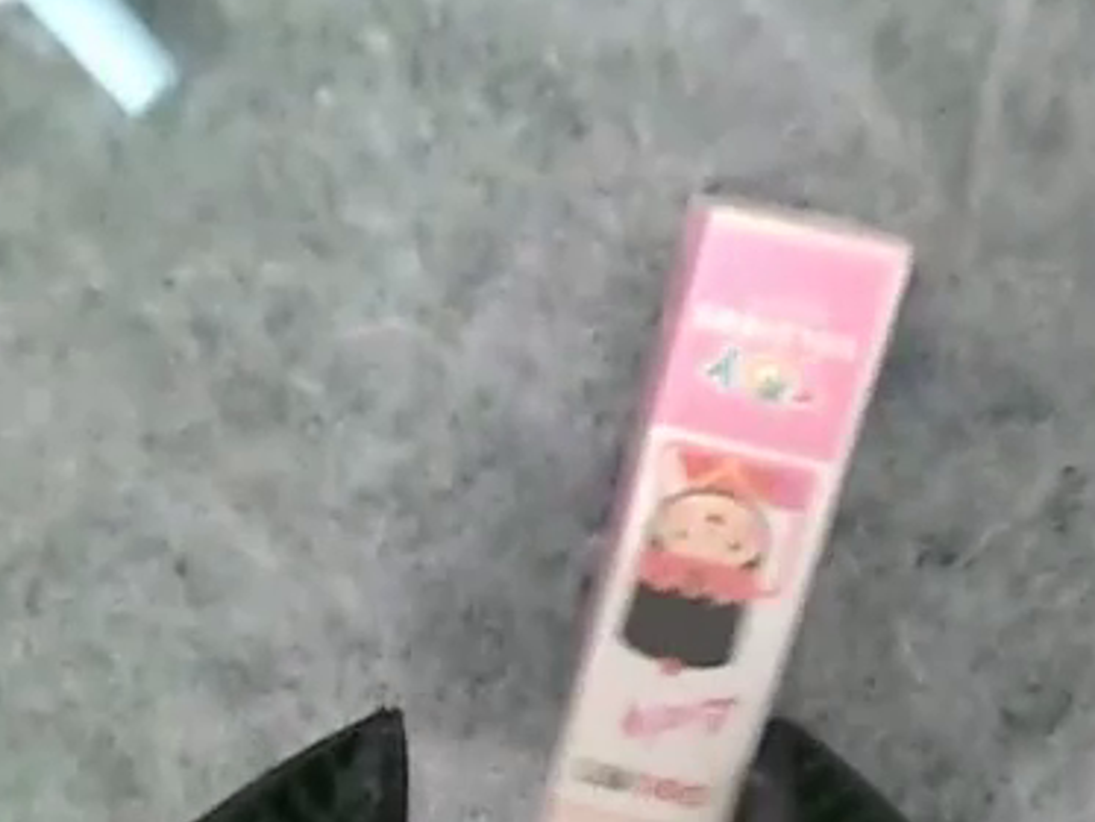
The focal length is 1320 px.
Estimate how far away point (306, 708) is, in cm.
12.8
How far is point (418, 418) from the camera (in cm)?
12.0
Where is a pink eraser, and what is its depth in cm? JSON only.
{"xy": [782, 300], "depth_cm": 10.5}
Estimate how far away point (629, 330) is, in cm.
11.8
